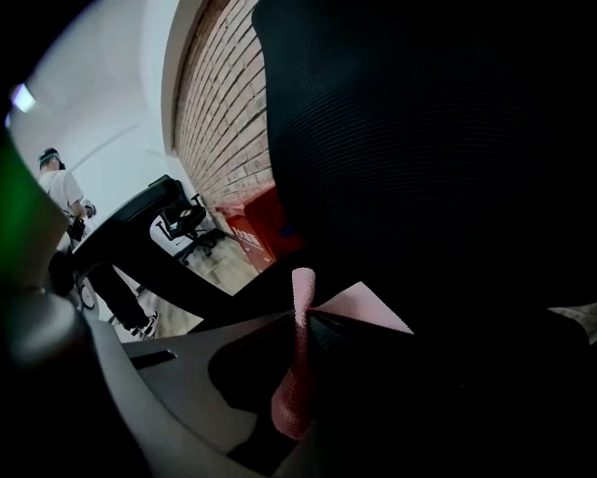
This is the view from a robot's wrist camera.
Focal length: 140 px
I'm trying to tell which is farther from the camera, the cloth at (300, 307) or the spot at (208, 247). The spot at (208, 247)
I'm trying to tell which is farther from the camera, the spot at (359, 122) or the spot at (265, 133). The spot at (265, 133)
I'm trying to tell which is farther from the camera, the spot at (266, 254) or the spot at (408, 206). The spot at (266, 254)
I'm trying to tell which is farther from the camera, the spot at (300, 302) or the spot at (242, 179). The spot at (242, 179)
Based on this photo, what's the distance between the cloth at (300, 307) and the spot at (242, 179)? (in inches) 30.1 inches
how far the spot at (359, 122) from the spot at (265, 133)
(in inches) 17.6 inches
